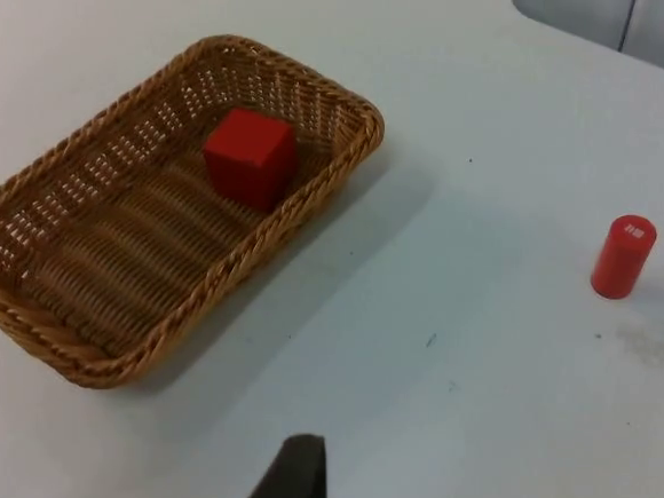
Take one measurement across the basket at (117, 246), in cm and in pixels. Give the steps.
Real size ~ 29.6 cm
Opposite edges: (11, 335), (302, 66)
Apparent size = sqrt((302 - 11)**2 + (335 - 66)**2) = 396 px
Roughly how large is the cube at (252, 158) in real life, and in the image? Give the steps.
Real size ~ 6.9 cm
Opposite edges: (207, 140), (294, 175)
Apparent size = sqrt((294 - 207)**2 + (175 - 140)**2) = 94 px
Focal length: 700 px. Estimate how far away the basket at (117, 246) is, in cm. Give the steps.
Depth = focal length * real size / apparent size = 700 * 29.6 / 396 = 52.3 cm
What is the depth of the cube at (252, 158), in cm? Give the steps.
Depth = focal length * real size / apparent size = 700 * 6.9 / 94 = 51.4 cm
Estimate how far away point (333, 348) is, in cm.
48.5
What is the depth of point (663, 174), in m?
0.56
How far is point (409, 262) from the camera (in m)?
0.52
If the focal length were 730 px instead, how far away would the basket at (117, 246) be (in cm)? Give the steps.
Depth = focal length * real size / apparent size = 730 * 29.6 / 396 = 54.6 cm
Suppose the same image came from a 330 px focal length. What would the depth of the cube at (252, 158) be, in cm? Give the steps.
Depth = focal length * real size / apparent size = 330 * 6.9 / 94 = 24.2 cm
